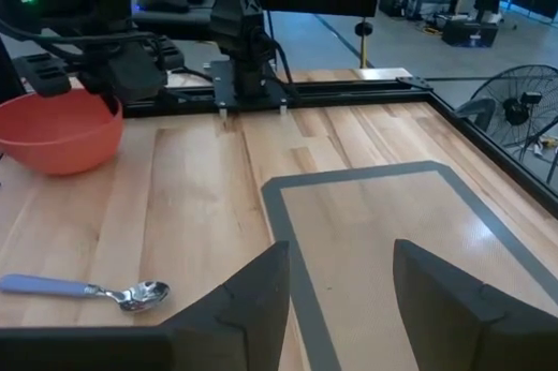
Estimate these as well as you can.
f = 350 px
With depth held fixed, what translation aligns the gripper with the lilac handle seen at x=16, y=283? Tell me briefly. Roughly 291 mm left and 136 mm down.
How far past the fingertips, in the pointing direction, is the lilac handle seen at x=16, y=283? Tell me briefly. 180 mm or so.
